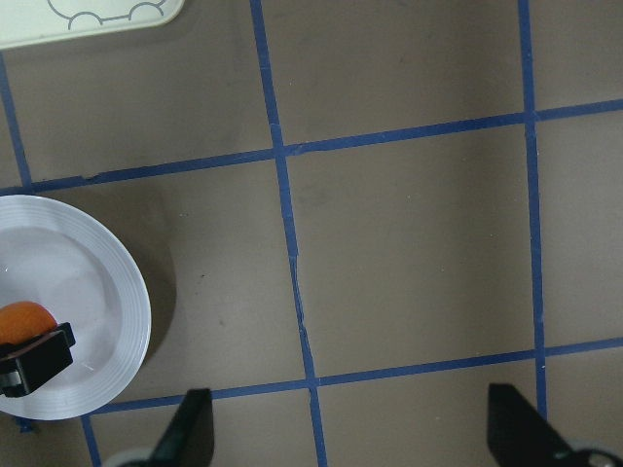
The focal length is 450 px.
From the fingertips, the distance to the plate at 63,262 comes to 382 mm.
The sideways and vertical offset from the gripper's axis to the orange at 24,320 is 248 mm left and 32 mm down.
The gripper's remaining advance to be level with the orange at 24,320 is 205 mm.
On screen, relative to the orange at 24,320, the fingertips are lower.
